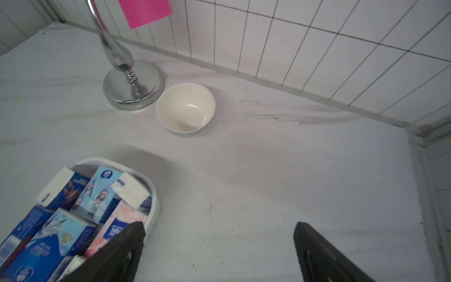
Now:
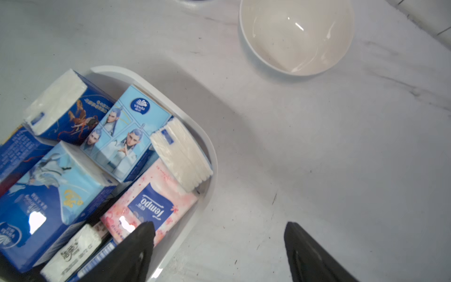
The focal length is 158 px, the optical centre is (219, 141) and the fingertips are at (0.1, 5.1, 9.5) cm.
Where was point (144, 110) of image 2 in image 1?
[109, 176]
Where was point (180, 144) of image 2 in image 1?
[129, 184]
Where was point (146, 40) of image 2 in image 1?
[110, 138]
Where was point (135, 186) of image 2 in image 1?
[107, 222]
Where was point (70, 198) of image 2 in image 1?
[65, 237]
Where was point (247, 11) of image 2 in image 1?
[161, 108]
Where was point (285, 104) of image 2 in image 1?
[202, 147]
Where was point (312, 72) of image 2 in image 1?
[203, 125]
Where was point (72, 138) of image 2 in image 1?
[65, 206]
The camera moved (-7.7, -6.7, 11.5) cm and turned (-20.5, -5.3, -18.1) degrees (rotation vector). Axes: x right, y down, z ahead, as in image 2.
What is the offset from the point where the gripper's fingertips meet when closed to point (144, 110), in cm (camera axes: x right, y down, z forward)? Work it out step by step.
Same point in image 1: (109, 176)
Lens distortion: small, but non-square pixels can throw off triangulation
Estimated depth ≈ 14.8 cm
Right of the camera ≈ -7.1 cm
Down from the camera ≈ -2.7 cm
From the fingertips = (right, down, depth) - fingertips = (-7.1, -2.7, 14.8) - (0.1, 5.1, 9.5) = (-7.2, -7.8, 5.3) cm
Would the fingertips close on that exact spot? no
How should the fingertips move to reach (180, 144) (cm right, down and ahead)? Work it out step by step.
Same point in image 1: (129, 184)
Lens distortion: small, but non-square pixels can throw off triangulation
Estimated depth ≈ 12.1 cm
Right of the camera = (x - centre x) × depth / focal length = (180 - 219) × 12.1 / 158 = -3.0 cm
Down from the camera = (y - centre y) × depth / focal length = (144 - 141) × 12.1 / 158 = 0.2 cm
From the fingertips = (right, down, depth) - fingertips = (-3.0, 0.2, 12.1) - (0.1, 5.1, 9.5) = (-3.1, -4.9, 2.6) cm
Would the fingertips close on that exact spot? no
